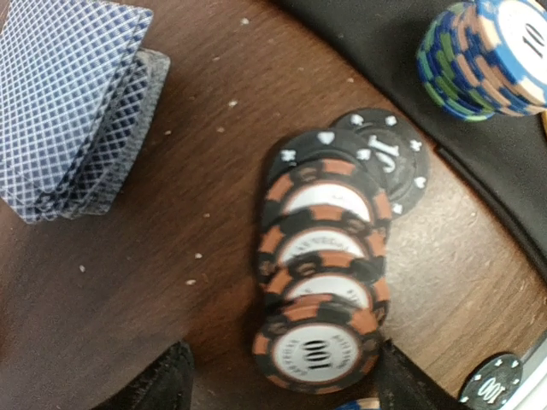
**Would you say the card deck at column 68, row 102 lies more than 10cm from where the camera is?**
no

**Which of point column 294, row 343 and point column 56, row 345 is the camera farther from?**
point column 56, row 345

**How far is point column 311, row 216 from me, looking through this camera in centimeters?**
~8.2cm

